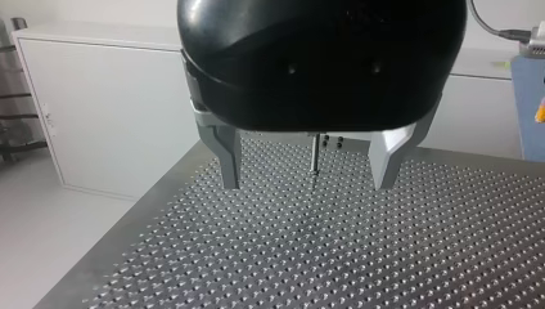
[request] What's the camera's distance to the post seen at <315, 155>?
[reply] 68.3 centimeters.
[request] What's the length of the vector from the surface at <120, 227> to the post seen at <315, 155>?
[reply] Around 33.4 centimeters.
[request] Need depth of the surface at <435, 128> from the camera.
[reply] It's roughly 122.3 centimeters from the lens.
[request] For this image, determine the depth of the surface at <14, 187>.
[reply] Close to 187.5 centimeters.
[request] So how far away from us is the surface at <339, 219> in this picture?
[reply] 58.7 centimeters from the camera.
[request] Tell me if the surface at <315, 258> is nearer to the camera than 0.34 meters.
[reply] Nope.
